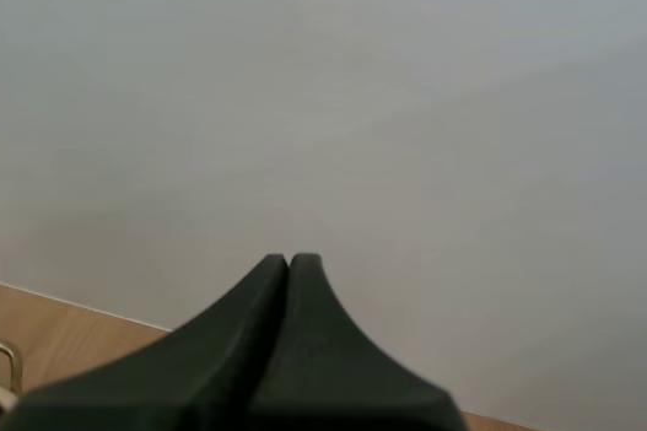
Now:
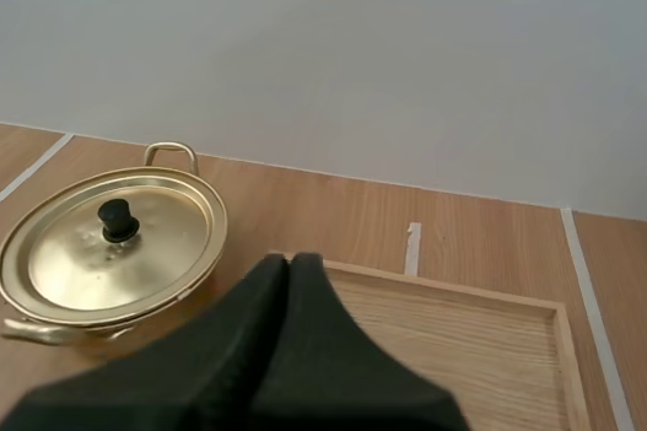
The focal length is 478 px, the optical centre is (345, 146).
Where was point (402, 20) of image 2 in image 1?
[272, 231]
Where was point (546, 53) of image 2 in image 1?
[419, 283]
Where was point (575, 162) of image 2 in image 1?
[442, 368]
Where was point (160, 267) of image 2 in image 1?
out of view
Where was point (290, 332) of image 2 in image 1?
on the gripper
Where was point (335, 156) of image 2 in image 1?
hidden
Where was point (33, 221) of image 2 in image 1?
out of view
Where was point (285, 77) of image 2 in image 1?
[147, 253]
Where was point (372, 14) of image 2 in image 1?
[241, 219]
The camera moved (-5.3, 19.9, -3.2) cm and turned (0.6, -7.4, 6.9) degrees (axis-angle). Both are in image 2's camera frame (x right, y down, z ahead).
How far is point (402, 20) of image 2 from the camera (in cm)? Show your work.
In image 1: (272, 231)
Lens distortion: small
Without the rotation = (272, 231) rotated by (-0.6, 7.4, -6.9) degrees = (345, 240)
Shift in y = 240 - 20 = 220 px
Pixels from centre = 240 - 146 = 94 px
Depth = (focal length · move down - pixels from centre · move ahead) / shift = (478 · 19.9 - 94 · (-3.2)) / 220 = (9512.2 - (-300.8)) / 220 = 9813 / 220 = 44.6 cm
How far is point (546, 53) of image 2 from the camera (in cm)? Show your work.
In image 1: (419, 283)
Lens distortion: small
Without the rotation = (419, 283) rotated by (-0.6, 7.4, -6.9) degrees = (501, 279)
Shift in y = 279 - 53 = 226 px
Pixels from centre = 279 - 146 = 133 px
Depth = (focal length · move down - pixels from centre · move ahead) / shift = (478 · 19.9 - 133 · (-3.2)) / 226 = (9512.2 - (-425.6)) / 226 = 9937.8 / 226 = 44.0 cm
